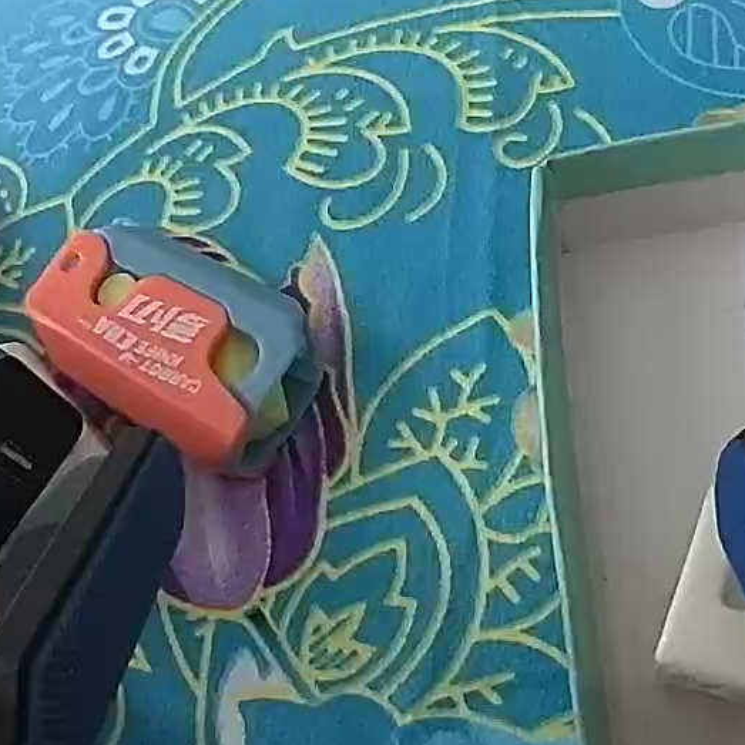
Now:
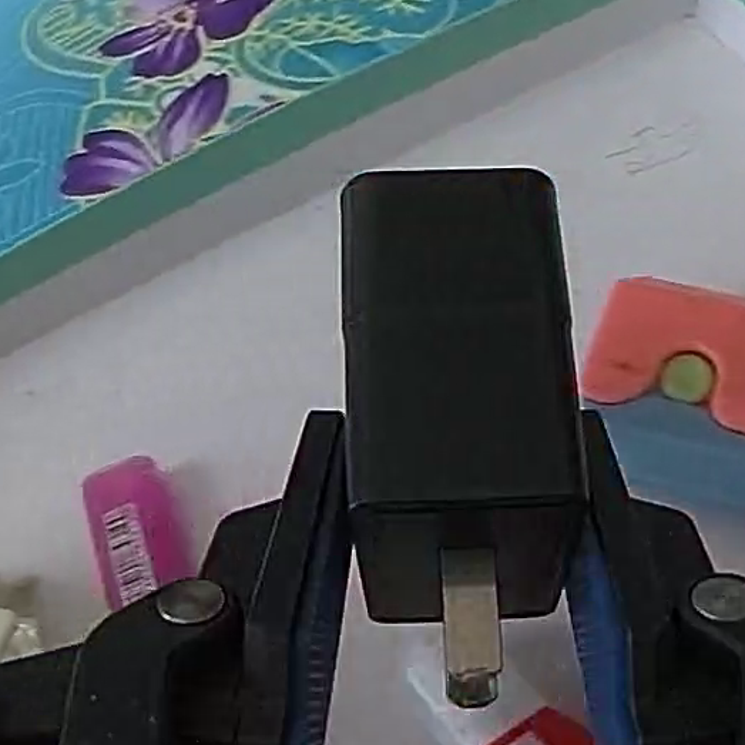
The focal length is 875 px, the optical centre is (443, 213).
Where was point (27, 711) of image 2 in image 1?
on the gripper
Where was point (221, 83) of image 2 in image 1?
out of view
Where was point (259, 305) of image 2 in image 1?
out of view
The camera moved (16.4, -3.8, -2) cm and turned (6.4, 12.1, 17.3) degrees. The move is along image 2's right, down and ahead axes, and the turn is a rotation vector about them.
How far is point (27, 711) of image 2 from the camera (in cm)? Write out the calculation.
In image 1: it moves with the camera, so can't triangulate
Estimated depth ≈ 6.5 cm
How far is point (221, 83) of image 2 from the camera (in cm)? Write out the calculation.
In image 1: out of view, so can't triangulate
Estimated depth ≈ 27.0 cm
